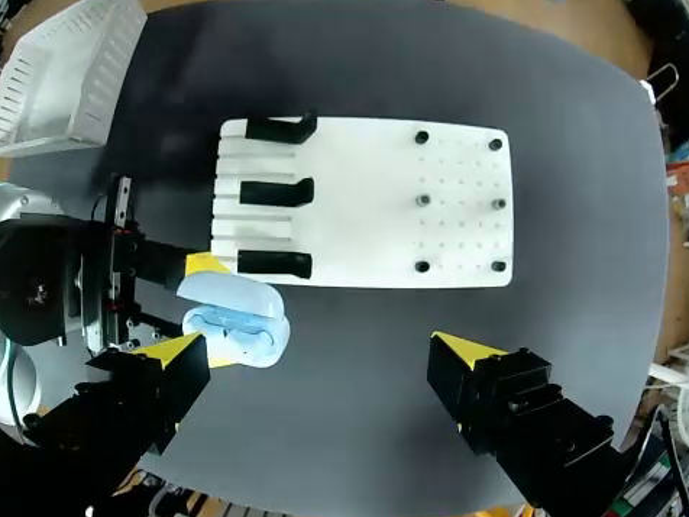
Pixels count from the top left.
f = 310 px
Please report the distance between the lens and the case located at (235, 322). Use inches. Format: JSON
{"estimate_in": 5.1}
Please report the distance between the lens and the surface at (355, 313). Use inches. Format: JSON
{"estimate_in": 11.2}
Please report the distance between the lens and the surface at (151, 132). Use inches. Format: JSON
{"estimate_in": 11.0}
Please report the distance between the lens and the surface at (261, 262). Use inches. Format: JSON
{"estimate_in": 10.0}
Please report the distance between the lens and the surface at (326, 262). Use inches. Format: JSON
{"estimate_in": 10.9}
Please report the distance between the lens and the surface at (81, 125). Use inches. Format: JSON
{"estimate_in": 8.8}
